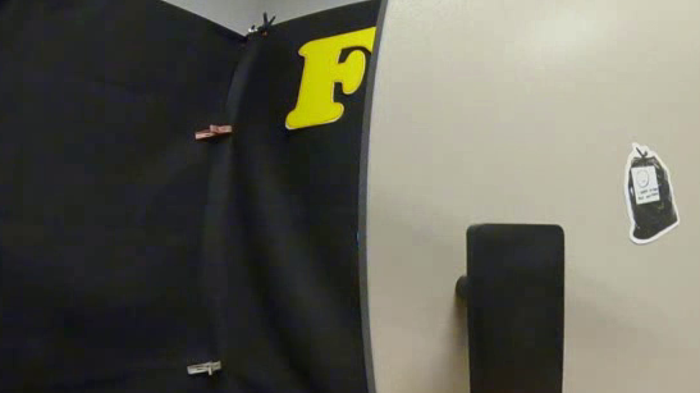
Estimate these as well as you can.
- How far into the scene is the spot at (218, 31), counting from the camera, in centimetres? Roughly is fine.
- I'd say 113 centimetres.
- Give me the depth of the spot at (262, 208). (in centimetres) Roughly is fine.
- 102 centimetres, roughly.
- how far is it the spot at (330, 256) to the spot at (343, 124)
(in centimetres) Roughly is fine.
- Just about 33 centimetres.
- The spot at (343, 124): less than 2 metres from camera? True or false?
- True
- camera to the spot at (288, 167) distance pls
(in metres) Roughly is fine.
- The camera is 1.01 metres from the spot at (288, 167).
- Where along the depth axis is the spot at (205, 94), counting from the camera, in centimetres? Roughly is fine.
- 110 centimetres.
